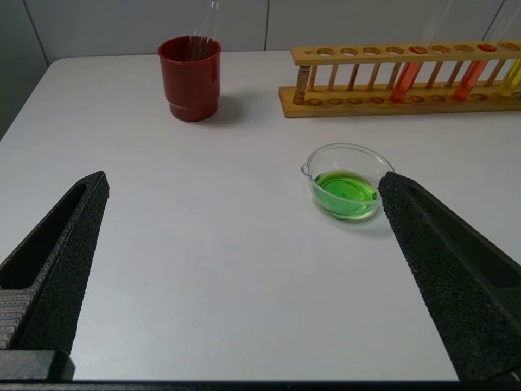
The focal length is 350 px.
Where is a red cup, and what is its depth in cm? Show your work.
Location: (191, 76)
Edges: (189, 36), (189, 121)
Apparent size = 121 − 36 = 85 px
Physical size ≈ 11.6 cm
Depth = focal length × physical size / apparent size = 350 × 11.6 / 85 = 47.8 cm
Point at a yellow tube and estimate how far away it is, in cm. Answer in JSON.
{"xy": [512, 79], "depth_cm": 47.6}
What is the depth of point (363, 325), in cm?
28.8
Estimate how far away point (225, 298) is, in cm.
30.7
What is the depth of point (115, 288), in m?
0.316
